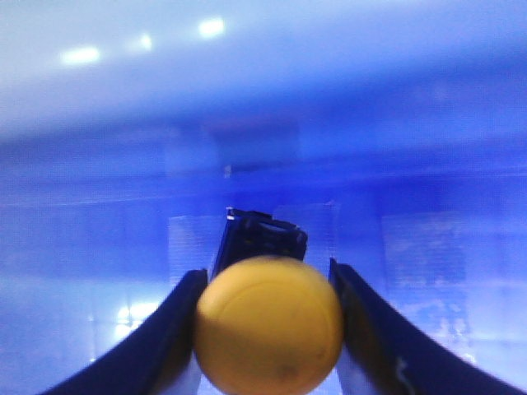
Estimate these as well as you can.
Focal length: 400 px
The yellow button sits 0.023 m from the gripper's fingertips.
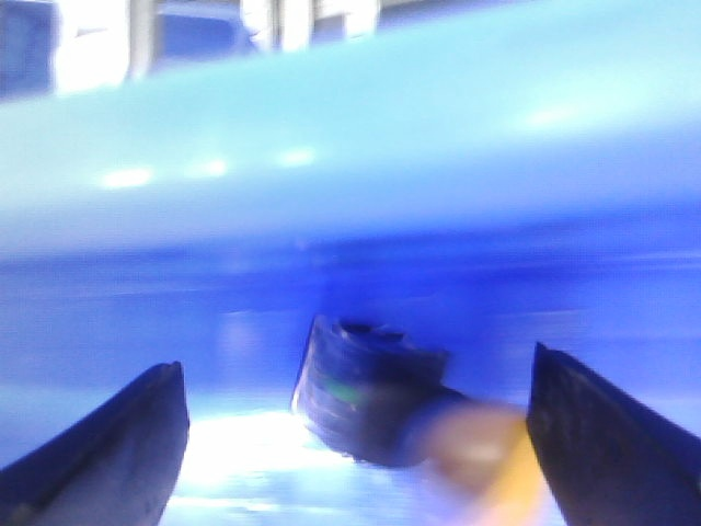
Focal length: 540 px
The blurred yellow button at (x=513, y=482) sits 0.064 m from the gripper's fingertips.
